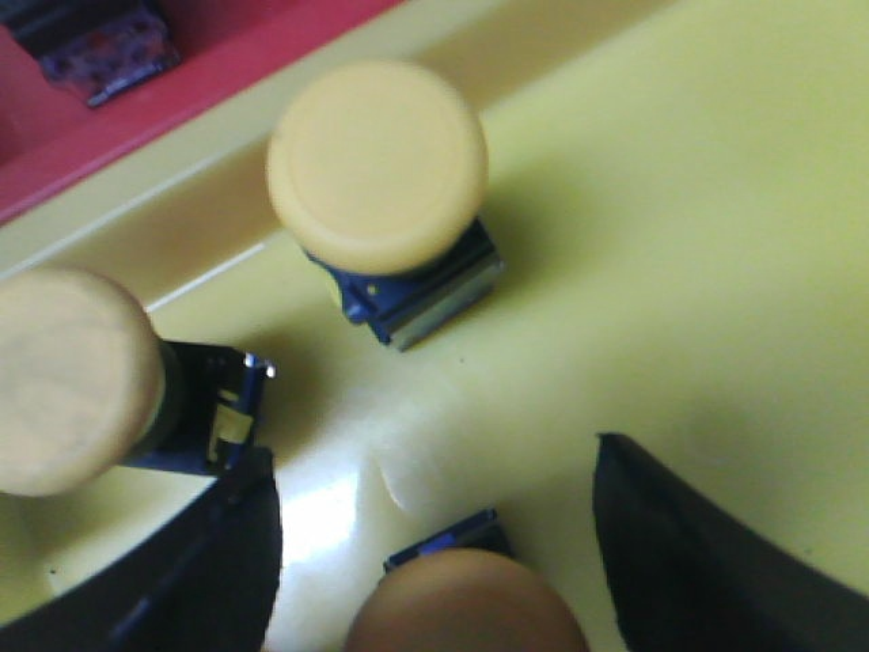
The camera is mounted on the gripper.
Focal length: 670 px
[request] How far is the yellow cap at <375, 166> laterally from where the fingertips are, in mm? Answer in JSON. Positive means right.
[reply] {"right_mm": -13}
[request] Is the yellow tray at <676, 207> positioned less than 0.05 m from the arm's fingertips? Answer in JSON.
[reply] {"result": false}
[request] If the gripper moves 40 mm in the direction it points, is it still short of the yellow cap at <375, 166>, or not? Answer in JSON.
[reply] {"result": false}
